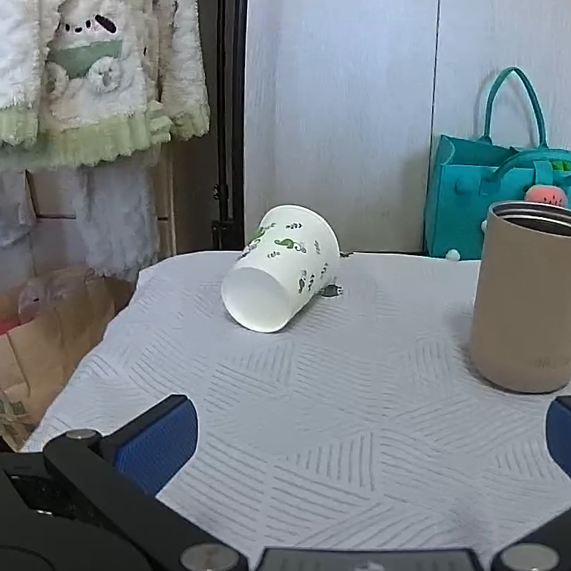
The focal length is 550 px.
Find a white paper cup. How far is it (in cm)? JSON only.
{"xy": [281, 267], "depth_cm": 35.7}
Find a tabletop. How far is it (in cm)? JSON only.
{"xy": [360, 406], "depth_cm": 29.9}
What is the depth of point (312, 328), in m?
0.380
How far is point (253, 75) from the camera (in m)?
0.917
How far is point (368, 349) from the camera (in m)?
0.358
